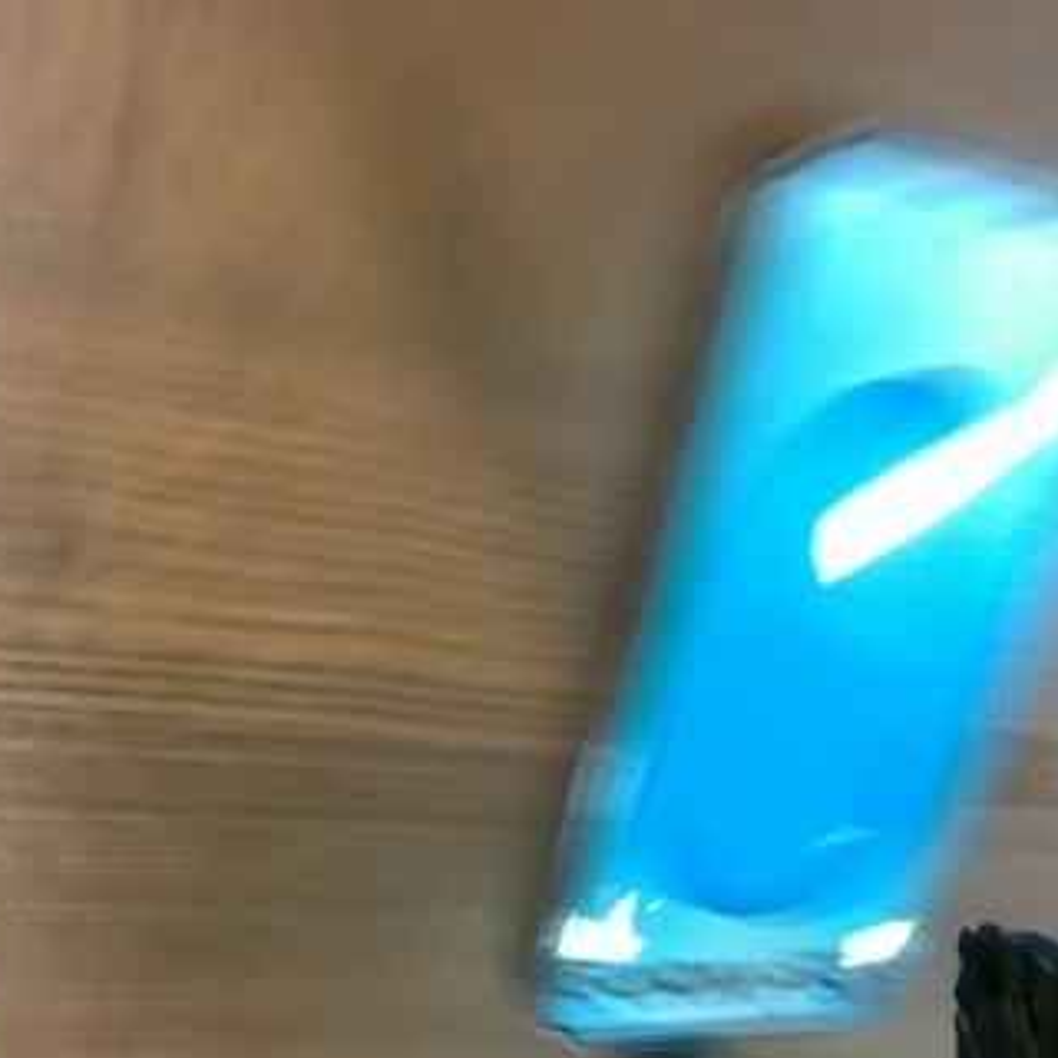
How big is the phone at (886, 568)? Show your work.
Physical size ≈ 15.3 cm
Edges: (761, 1030), (997, 159)
Apparent size = √((997 − 761)² + (1030 − 159)²) = 902 px
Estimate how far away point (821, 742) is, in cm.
17.7
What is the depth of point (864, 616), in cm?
17.0
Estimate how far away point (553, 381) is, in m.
0.148
